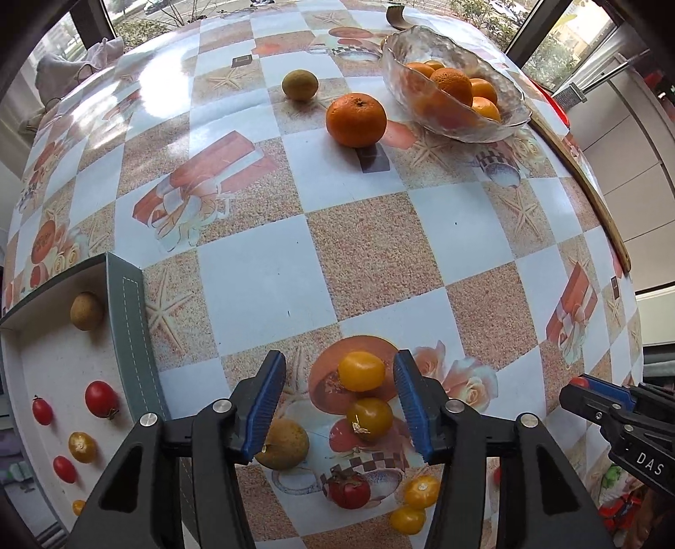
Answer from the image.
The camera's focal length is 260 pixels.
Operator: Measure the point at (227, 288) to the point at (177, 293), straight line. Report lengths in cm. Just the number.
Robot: 3.2
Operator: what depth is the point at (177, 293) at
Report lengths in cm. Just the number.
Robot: 12.7
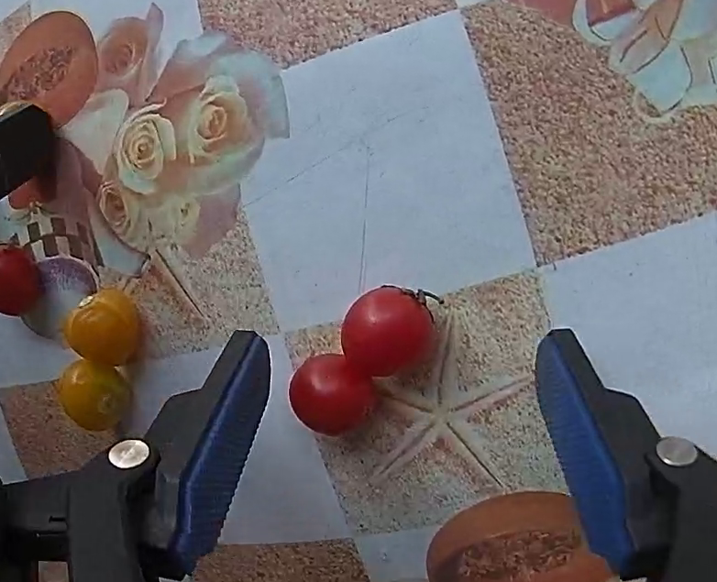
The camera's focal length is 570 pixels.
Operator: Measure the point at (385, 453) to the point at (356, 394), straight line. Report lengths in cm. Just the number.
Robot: 2.6
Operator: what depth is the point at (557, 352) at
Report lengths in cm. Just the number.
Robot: 10.4
